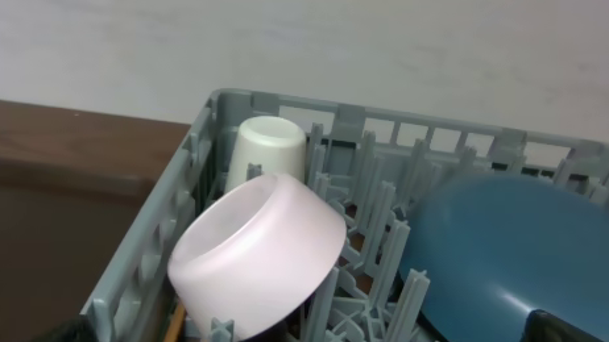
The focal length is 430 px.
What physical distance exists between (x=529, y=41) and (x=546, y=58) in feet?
0.119

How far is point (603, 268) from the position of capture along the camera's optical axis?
10.44 inches

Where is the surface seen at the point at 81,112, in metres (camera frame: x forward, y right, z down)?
(0.596, -0.311, -0.081)

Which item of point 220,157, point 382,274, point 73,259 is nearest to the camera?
point 382,274

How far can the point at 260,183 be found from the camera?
274 mm

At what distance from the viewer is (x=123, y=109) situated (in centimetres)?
60.6

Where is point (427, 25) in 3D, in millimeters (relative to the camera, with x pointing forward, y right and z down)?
(562, 159, -187)

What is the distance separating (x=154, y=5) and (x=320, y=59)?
22.1 cm

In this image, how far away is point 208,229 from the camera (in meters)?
0.272

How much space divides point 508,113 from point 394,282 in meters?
0.404

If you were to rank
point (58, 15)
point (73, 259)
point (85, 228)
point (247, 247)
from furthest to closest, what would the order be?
point (58, 15)
point (85, 228)
point (73, 259)
point (247, 247)

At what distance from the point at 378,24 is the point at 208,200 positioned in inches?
12.77

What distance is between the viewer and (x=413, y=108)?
61.1 cm

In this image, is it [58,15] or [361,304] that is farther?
[58,15]

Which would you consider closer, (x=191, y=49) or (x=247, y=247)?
(x=247, y=247)

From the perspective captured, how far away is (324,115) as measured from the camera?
486mm

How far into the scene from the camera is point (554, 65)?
1.926 feet

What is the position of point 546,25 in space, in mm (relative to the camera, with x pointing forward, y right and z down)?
(565, 314, -188)

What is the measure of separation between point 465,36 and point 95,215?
0.492 meters

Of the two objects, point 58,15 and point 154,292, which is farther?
point 58,15

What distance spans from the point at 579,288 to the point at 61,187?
44.7cm

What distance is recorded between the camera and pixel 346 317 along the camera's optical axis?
29.4cm

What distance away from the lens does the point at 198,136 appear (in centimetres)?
35.5
